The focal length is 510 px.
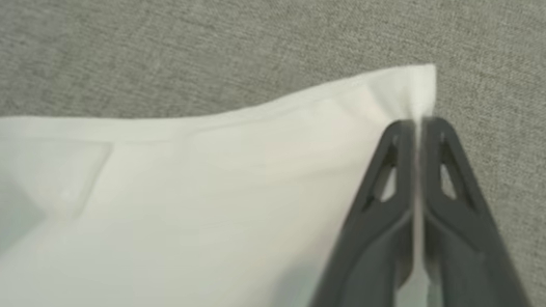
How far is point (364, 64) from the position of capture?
0.536ft

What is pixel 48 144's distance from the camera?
15.7 cm

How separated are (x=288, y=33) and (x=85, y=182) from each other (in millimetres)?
72

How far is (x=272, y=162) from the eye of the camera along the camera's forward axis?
150 millimetres

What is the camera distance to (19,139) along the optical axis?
0.516 feet

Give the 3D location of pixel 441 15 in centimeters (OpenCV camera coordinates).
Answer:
(5.8, -4.8, 16.9)

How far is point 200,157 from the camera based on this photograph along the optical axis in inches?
6.09

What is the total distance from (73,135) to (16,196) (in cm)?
2.0

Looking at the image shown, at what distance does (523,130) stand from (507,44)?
33mm

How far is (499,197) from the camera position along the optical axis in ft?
0.485

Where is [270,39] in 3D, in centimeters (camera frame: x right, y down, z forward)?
(-0.1, -3.7, 16.7)

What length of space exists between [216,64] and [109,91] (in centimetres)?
3.1

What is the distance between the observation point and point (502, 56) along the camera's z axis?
163 millimetres

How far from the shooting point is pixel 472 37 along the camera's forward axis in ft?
0.544

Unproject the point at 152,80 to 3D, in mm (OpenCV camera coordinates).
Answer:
(-35, -22, 163)

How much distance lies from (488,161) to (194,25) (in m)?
0.103

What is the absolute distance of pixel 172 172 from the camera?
0.506 ft

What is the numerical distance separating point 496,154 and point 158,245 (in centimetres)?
10.1
